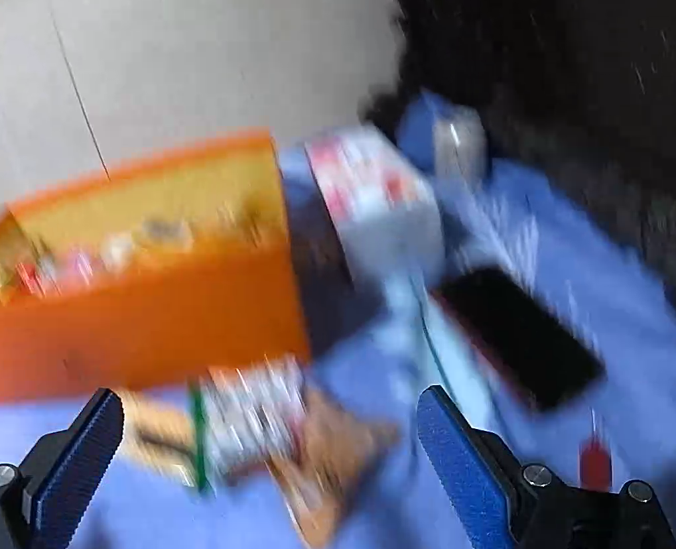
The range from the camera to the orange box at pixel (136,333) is 24.4 cm.
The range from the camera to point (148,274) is 22.0 cm.
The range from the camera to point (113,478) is 22.6 cm.
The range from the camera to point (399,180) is 33.6 cm.
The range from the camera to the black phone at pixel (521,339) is 28.6 cm.
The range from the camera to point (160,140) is 53.1 cm.
